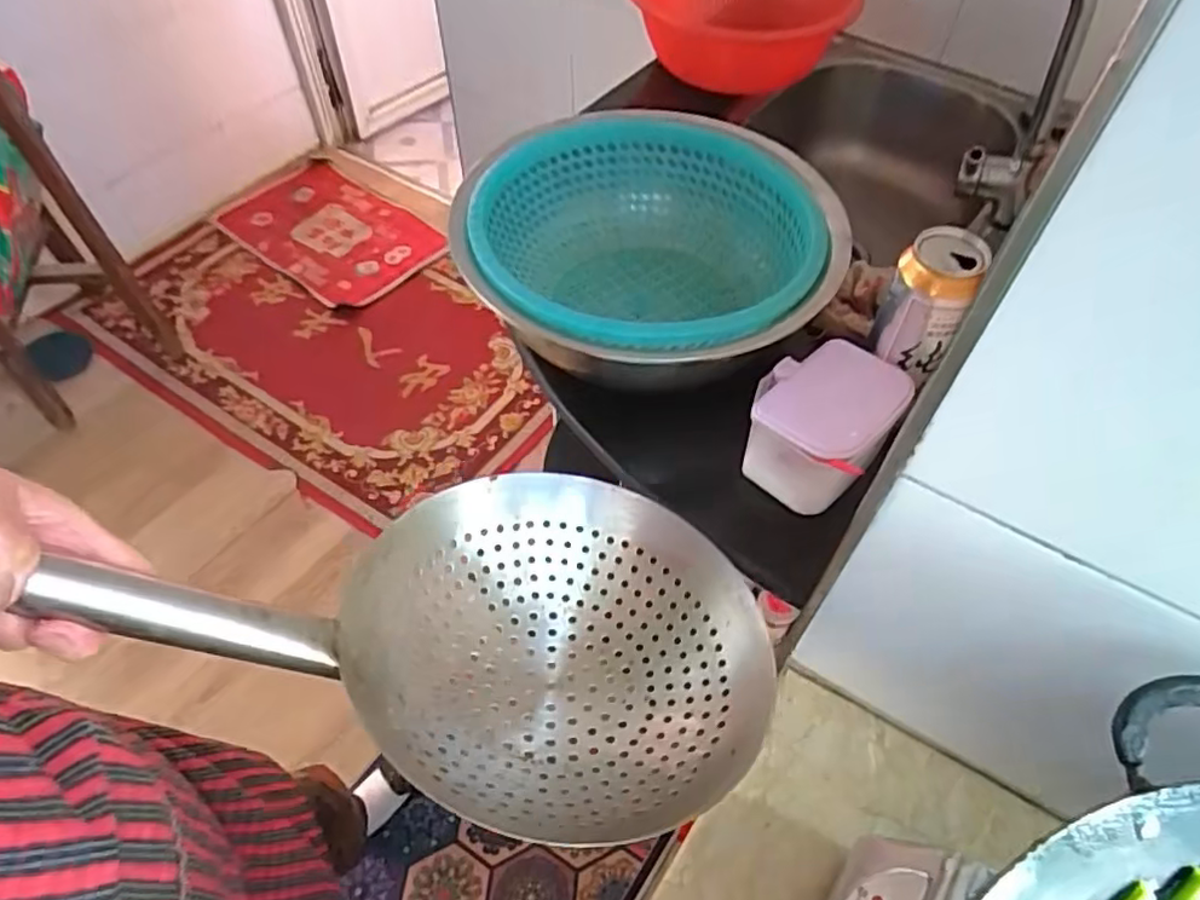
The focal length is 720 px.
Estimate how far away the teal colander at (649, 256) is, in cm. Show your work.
Opposite edges: (450, 238), (850, 238)
Actual size ≈ 36.8 cm
Size in pixels = 850 - 450 = 400 px
Distance = focal length × actual size / size in pixels = 720 × 36.8 / 400 = 66.2 cm
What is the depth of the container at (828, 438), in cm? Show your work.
Opposite edges: (864, 349), (767, 494)
Actual size ≈ 13.9 cm
Size in pixels = √((864 - 767)² + (494 - 349)²) = 174 px
Distance = focal length × actual size / size in pixels = 720 × 13.9 / 174 = 57.5 cm
